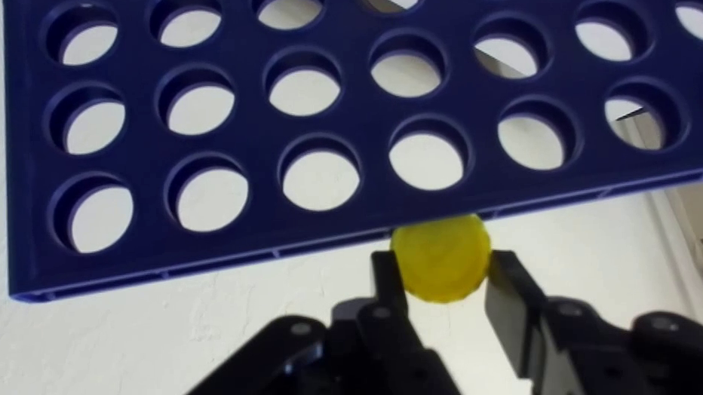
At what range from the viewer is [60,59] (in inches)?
7.53

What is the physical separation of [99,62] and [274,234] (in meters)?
0.084

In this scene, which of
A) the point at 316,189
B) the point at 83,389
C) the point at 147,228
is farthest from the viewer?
the point at 316,189

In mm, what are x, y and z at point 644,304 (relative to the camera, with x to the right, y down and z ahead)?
(510, 186, 962)

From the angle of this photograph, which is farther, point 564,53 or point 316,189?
point 316,189

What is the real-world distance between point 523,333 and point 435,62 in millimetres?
94

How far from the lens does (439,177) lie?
585mm

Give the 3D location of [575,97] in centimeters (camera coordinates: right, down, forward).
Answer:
(7.0, -3.1, 17.6)

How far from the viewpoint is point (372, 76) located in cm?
18.1

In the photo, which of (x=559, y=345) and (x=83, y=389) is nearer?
(x=559, y=345)

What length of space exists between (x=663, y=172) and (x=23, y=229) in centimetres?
19.2

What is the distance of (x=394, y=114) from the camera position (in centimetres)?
17.5

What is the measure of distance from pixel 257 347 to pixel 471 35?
0.126 m

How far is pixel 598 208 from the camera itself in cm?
94.6

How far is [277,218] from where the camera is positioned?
0.165 metres

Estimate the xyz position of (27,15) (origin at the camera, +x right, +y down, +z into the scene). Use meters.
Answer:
(-0.109, -0.061, 0.188)

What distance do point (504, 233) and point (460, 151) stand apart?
49.6cm

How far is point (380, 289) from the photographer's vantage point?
140mm

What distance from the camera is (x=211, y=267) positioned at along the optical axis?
0.559 feet

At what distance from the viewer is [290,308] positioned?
362 mm

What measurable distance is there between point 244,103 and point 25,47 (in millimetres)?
77

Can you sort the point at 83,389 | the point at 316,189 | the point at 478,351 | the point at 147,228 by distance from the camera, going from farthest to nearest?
the point at 478,351
the point at 316,189
the point at 83,389
the point at 147,228

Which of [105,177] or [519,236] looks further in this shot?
[519,236]
